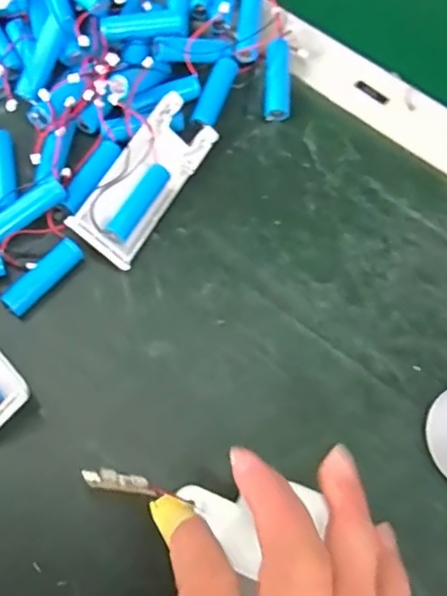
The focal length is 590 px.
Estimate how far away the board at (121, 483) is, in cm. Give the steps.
Opposite edges: (84, 479), (161, 491)
Real size ≈ 3.4 cm
Size in the image = √((161 − 84)² + (491 − 479)²) = 78 px
Distance = focal length × real size / size in the image = 590 × 3.4 / 78 = 25.7 cm
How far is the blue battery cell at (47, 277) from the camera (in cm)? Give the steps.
Opposite edges: (8, 309), (78, 245)
Real size ≈ 5.3 cm
Size in the image = √((78 − 8)² + (309 − 245)²) = 95 px
Distance = focal length × real size / size in the image = 590 × 5.3 / 95 = 32.9 cm
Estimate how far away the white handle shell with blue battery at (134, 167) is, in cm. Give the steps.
Opposite edges: (205, 125), (101, 255)
Real size ≈ 9.7 cm
Size in the image = √((205 − 101)² + (255 − 125)²) = 166 px
Distance = focal length × real size / size in the image = 590 × 9.7 / 166 = 34.5 cm
